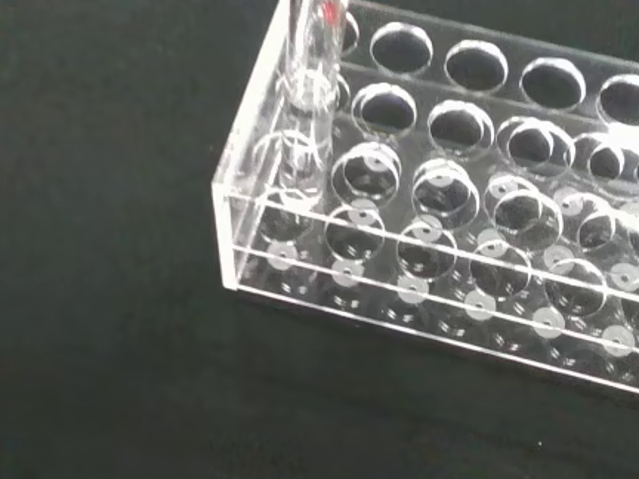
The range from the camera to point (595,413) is 12.0 in.
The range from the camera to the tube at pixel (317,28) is 9.6 in.
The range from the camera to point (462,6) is 15.0 in.
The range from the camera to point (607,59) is 11.0 in.
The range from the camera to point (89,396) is 11.8 in.
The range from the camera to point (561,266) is 11.3 in.
